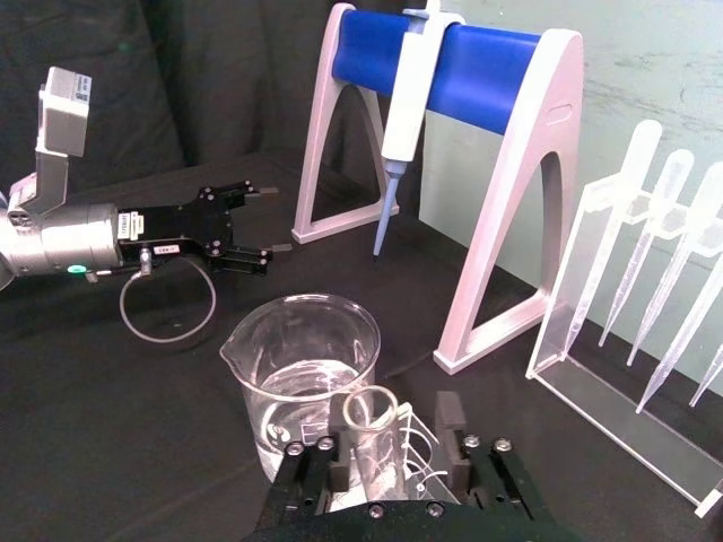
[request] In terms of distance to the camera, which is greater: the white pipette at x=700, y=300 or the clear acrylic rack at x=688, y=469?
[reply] the clear acrylic rack
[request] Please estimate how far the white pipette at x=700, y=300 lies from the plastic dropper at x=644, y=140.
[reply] 107 millimetres
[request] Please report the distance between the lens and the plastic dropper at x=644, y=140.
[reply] 272 millimetres
